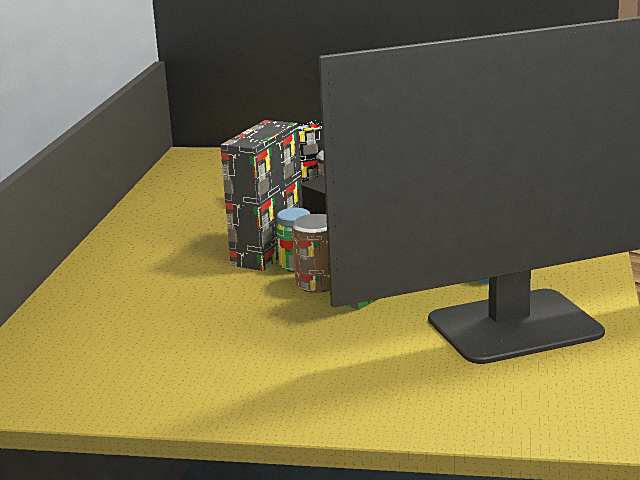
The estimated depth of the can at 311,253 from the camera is 1.75 m.
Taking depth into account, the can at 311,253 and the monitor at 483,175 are 0.35 m apart.
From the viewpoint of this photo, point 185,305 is 1.76 m away.
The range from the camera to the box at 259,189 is 1.82 m.
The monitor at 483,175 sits 1.52 m from the camera.
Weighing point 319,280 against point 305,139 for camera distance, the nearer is point 319,280.
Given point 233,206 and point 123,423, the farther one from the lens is point 233,206.
